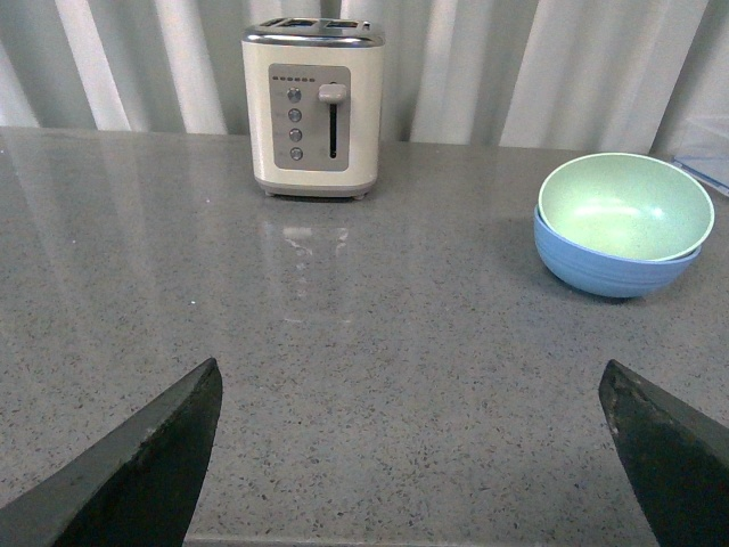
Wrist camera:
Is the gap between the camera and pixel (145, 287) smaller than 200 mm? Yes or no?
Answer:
No
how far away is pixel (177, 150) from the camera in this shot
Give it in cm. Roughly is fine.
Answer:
71
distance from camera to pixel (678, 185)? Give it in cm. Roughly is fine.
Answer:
39
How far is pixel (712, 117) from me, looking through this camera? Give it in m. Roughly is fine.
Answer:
0.72
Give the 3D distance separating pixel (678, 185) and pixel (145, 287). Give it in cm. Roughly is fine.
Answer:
47
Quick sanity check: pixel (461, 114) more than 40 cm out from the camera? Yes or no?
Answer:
Yes
